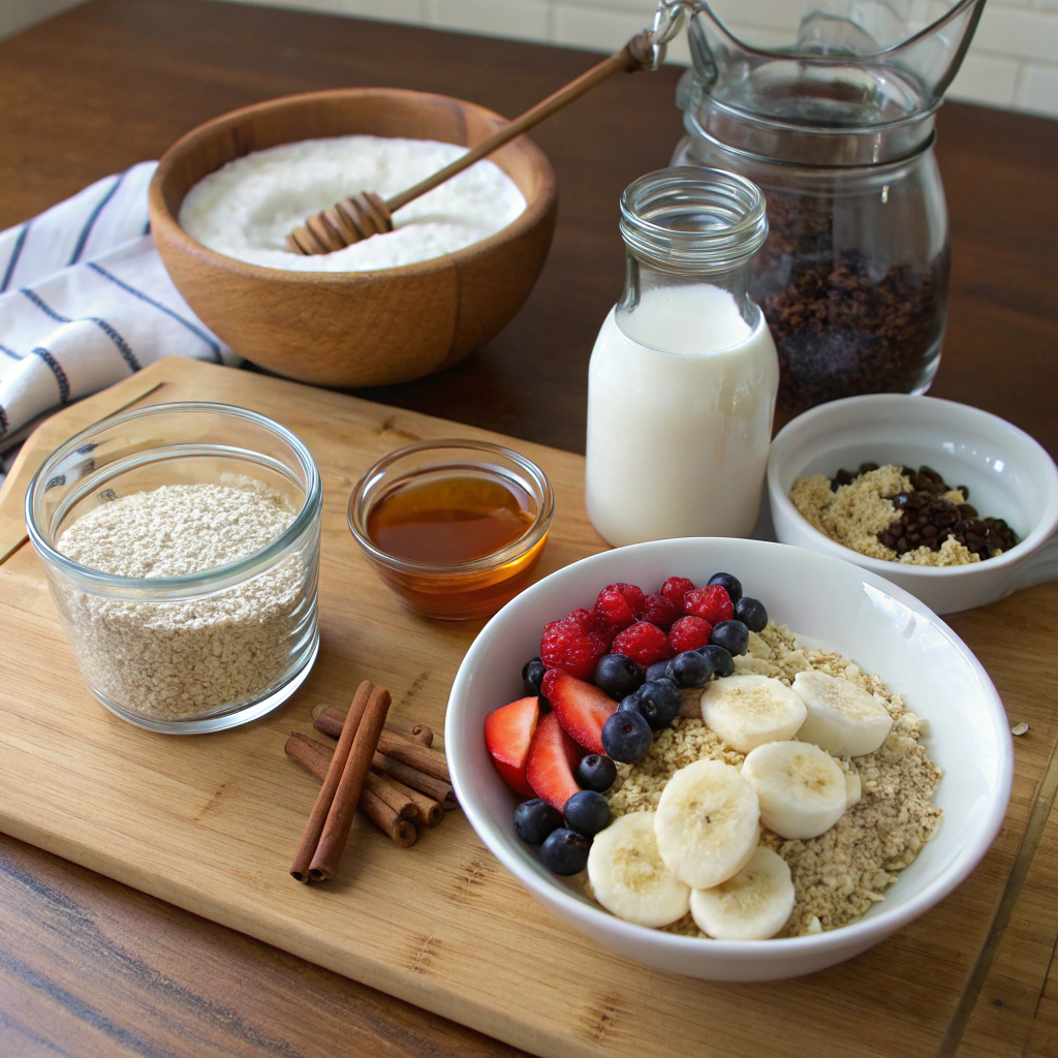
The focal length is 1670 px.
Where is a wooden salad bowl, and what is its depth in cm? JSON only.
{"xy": [355, 301], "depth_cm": 64.4}
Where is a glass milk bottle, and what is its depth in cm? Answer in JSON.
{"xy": [684, 366], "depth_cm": 57.5}
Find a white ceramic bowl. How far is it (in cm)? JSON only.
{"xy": [808, 614], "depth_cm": 56.6}
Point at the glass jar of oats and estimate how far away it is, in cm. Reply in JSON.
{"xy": [184, 562], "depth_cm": 55.8}
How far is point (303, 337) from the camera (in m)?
0.661
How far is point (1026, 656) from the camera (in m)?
0.587
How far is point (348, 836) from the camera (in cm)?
53.4
